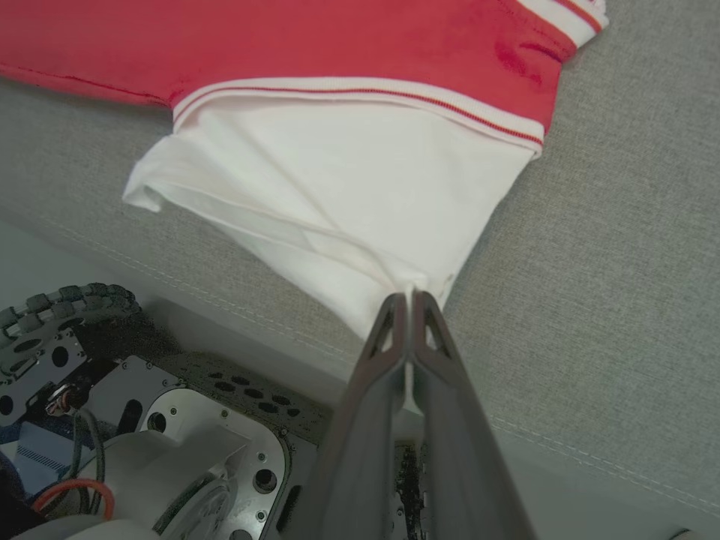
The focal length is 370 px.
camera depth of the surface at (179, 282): 223 mm
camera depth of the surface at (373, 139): 158 mm
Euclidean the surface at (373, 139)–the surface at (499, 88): 60 mm
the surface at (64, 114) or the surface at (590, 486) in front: the surface at (590, 486)
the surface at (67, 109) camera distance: 230 mm
